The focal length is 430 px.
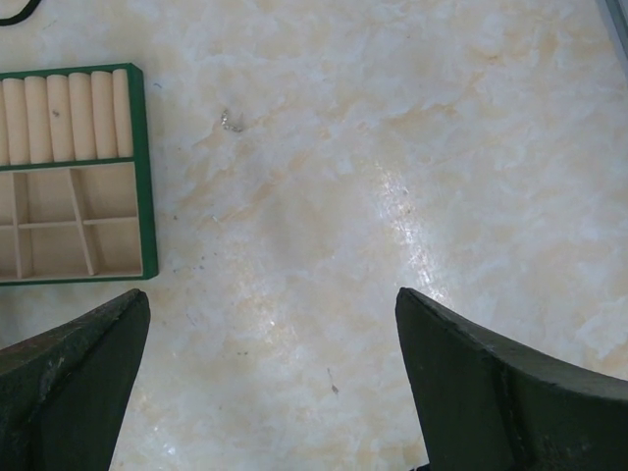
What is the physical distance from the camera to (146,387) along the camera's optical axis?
0.332 m

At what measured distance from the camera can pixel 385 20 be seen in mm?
311

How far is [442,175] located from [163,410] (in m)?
0.286

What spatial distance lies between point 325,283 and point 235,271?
0.070 m

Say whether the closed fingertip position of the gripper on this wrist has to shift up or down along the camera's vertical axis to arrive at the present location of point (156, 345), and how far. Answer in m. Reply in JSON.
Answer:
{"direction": "down", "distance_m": 0.067}

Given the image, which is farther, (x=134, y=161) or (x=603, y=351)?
(x=603, y=351)

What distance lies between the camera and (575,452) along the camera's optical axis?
2.47 inches

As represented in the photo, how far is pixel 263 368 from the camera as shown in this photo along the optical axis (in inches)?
13.08

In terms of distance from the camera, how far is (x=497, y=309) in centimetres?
33.1

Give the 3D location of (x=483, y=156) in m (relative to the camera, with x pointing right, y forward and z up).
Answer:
(0.124, 0.321, 0.058)

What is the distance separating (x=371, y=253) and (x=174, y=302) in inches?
6.22

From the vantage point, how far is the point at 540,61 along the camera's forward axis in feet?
1.036

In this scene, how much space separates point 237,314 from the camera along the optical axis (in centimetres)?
32.8

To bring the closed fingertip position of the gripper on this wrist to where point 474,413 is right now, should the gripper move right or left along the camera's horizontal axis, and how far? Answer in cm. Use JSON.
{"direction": "right", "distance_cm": 5.0}

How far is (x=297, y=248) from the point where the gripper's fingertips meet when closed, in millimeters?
177

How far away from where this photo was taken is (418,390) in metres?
0.130

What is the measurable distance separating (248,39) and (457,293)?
0.807ft

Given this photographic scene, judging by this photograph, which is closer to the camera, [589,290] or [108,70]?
[108,70]

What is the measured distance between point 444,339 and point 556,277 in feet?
0.871

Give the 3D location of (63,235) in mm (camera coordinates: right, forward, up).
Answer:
(-194, 313, 0)

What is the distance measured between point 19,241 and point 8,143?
2.87 inches

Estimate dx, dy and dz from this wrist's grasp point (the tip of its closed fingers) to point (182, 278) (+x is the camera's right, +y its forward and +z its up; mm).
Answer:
(-88, 177, -12)

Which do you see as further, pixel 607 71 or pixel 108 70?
pixel 607 71

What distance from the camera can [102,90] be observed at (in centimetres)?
29.2

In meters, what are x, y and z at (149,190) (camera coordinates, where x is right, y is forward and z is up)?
(-0.125, 0.314, 0.034)
